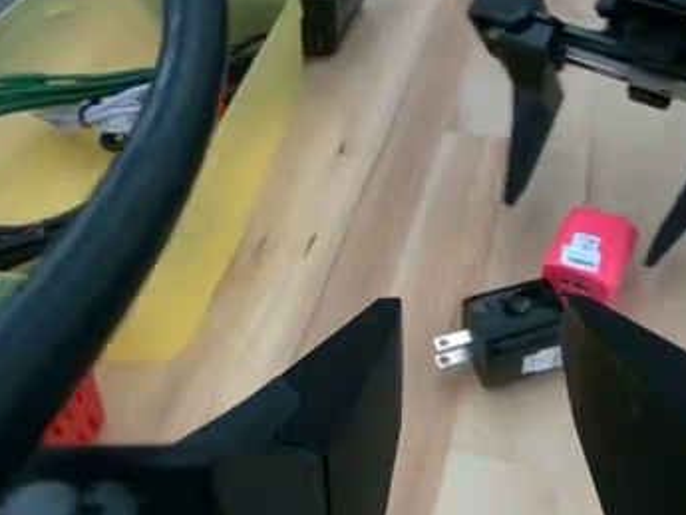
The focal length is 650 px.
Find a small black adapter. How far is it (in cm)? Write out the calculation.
Location: (508, 337)
Opposite edges: (488, 294), (511, 380)
Apparent size = sqrt((511 - 488)^2 + (380 - 294)^2) = 89 px
Physical size ≈ 3.6 cm
Depth = focal length * physical size / apparent size = 650 * 3.6 / 89 = 26.3 cm
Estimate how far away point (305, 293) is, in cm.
31.7
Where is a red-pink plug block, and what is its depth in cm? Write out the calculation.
Location: (591, 251)
Opposite edges: (555, 242), (624, 268)
Apparent size = sqrt((624 - 555)^2 + (268 - 242)^2) = 74 px
Physical size ≈ 3.2 cm
Depth = focal length * physical size / apparent size = 650 * 3.2 / 74 = 28.1 cm
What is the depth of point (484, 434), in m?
0.261
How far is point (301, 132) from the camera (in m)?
0.409
